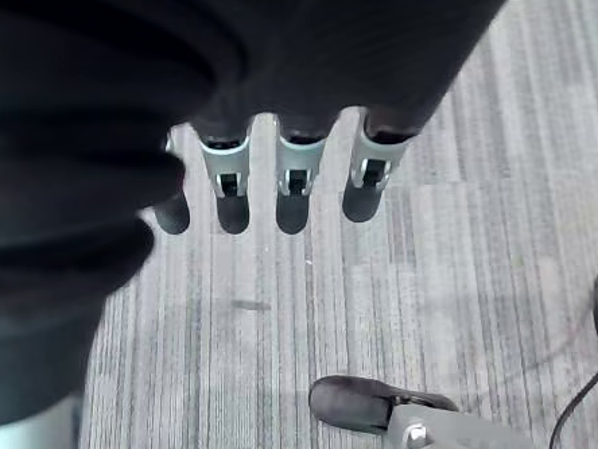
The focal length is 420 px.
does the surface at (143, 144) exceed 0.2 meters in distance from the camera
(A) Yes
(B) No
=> B
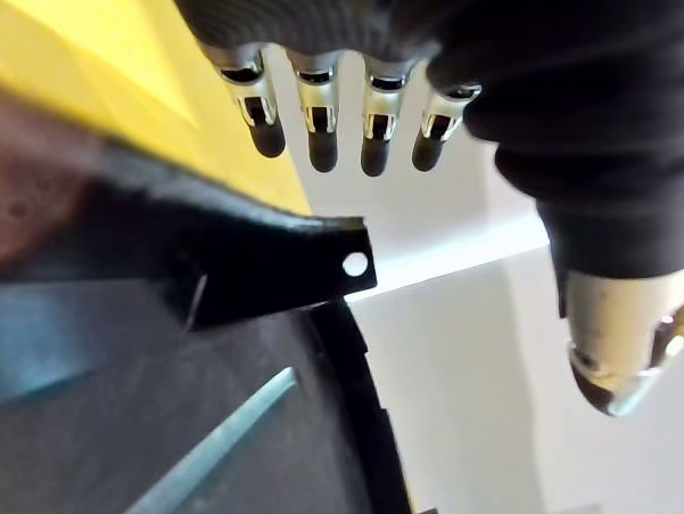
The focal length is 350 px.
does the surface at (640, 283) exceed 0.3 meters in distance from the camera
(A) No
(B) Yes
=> A
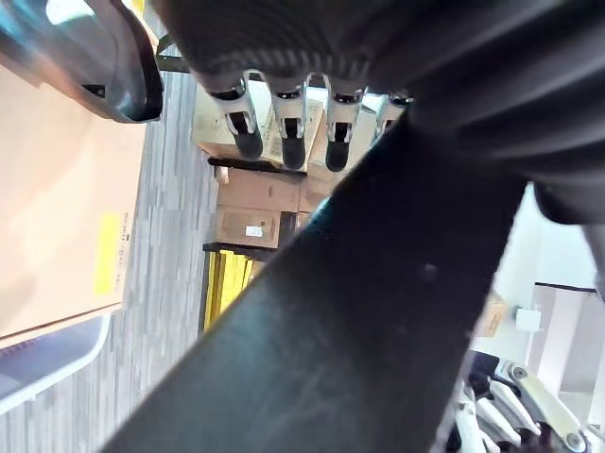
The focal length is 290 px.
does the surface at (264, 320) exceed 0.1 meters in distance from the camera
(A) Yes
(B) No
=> B
